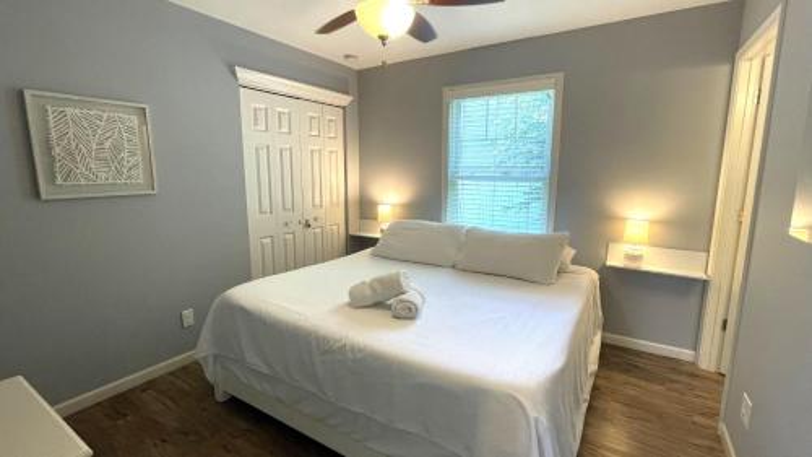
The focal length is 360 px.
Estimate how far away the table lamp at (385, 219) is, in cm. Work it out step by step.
Opposite edges: (382, 203), (382, 231)
True span ≈ 30.0 cm
Span in pixels = 231 - 203 = 28 px
Depth = focal length * true span / span in pixels = 360 * 30.0 / 28 = 385.7 cm
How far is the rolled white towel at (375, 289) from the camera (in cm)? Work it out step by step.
Opposite edges: (348, 298), (409, 281)
True span ≈ 33.5 cm
Span in pixels = sqrt((409 - 348)^2 + (298 - 281)^2) = 63 px
Depth = focal length * true span / span in pixels = 360 * 33.5 / 63 = 191.4 cm
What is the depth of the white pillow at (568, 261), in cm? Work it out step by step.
Opposite edges: (571, 246), (562, 272)
True span ≈ 19.7 cm
Span in pixels = sqrt((571 - 562)^2 + (272 - 246)^2) = 28 px
Depth = focal length * true span / span in pixels = 360 * 19.7 / 28 = 253.3 cm
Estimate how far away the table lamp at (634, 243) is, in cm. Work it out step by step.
Opposite edges: (637, 219), (633, 262)
True span ≈ 31.9 cm
Span in pixels = sqrt((637 - 633)^2 + (262 - 219)^2) = 43 px
Depth = focal length * true span / span in pixels = 360 * 31.9 / 43 = 267.1 cm
